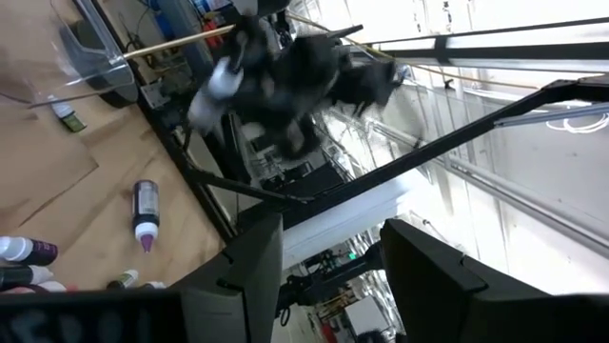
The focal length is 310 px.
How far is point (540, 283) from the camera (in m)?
2.816
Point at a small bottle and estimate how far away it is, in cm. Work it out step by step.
Location: (24, 251)
Edges: (27, 264), (29, 239)
Span in the image = sqrt((29 - 27)^2 + (264 - 239)^2) = 25 px
Real span ≈ 1.9 cm
Depth = focal length * real span / span in the image = 310 * 1.9 / 25 = 23.6 cm
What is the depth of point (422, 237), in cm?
8.7
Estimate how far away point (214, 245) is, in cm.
73.7
